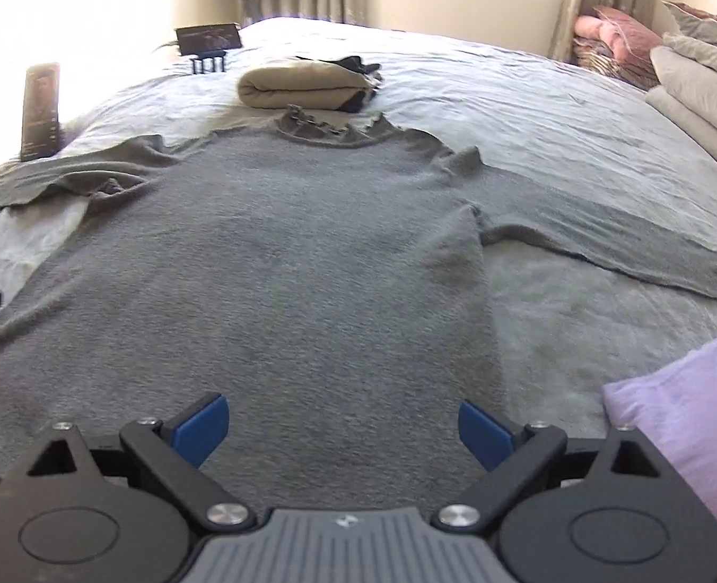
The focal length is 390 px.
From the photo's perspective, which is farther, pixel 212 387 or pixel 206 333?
pixel 206 333

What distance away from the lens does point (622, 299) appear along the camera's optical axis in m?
0.256

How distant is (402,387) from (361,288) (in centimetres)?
7.5

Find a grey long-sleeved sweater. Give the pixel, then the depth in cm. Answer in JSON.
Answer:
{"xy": [286, 271], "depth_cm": 25.5}

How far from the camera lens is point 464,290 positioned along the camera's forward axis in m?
0.240

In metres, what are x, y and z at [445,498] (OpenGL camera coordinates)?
(0.038, -0.089, -0.151)

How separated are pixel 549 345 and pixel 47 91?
0.706m

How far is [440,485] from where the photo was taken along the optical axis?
0.512 feet

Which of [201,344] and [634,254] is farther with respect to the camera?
[634,254]

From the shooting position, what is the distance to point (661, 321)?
242 mm

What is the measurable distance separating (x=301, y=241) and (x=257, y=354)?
103 millimetres

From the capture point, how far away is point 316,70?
0.474 meters

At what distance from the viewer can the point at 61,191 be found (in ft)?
1.110

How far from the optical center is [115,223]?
0.302 metres

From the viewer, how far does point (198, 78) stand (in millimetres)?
659

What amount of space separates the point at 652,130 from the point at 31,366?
3.682 feet

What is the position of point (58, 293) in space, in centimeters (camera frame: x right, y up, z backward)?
(-22.0, 0.0, -23.0)

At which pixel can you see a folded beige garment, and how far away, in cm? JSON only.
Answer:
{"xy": [302, 85], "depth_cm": 48.9}

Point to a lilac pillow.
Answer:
(700,420)

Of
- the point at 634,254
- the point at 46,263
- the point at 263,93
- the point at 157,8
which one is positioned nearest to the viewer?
the point at 46,263
